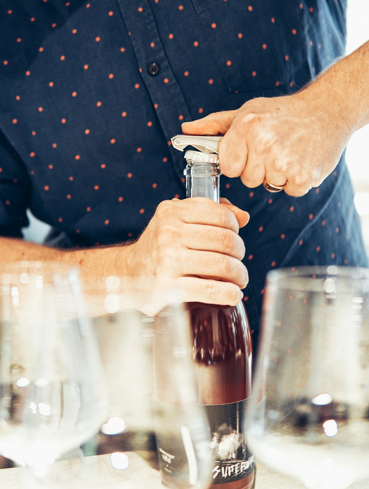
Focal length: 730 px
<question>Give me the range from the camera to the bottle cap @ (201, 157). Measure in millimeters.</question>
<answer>That's 684 millimeters.</answer>
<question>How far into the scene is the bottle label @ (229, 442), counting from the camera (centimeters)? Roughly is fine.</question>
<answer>64 centimeters.</answer>
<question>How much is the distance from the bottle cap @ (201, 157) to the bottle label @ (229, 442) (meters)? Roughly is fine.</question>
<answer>It comes to 0.26 meters.</answer>
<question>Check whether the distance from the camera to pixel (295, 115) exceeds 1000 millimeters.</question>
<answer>No</answer>
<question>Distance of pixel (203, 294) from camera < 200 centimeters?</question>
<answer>Yes</answer>
